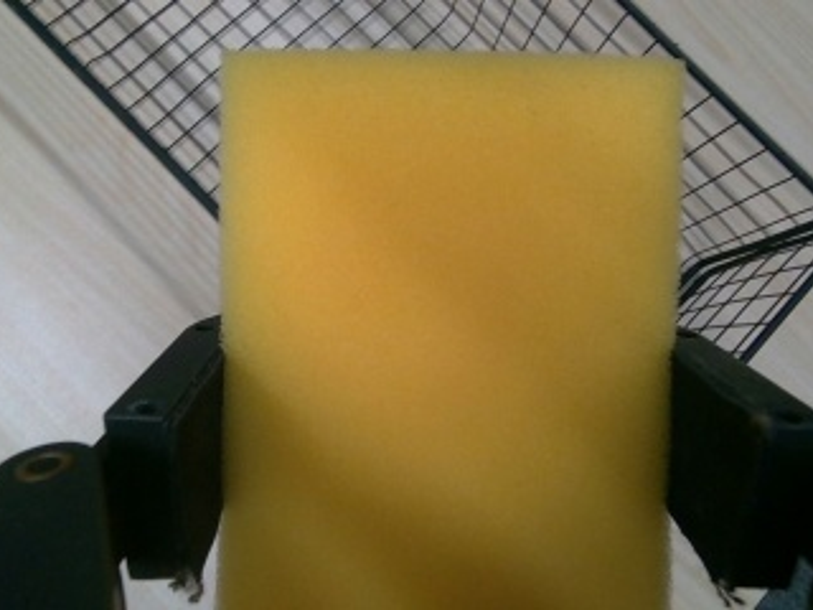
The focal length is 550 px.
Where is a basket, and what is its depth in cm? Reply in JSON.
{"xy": [730, 163], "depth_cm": 25.8}
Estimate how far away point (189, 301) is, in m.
0.233
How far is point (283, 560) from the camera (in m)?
0.081
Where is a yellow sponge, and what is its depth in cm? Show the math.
Pixel: (450, 331)
Endpoints: (223, 330), (673, 332)
Size in the image = sqrt((673 - 223)^2 + (332 - 330)^2) = 450 px
Physical size: about 6.6 cm
Depth = focal length * physical size / size in the image = 550 * 6.6 / 450 = 8.1 cm
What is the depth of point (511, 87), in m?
0.075
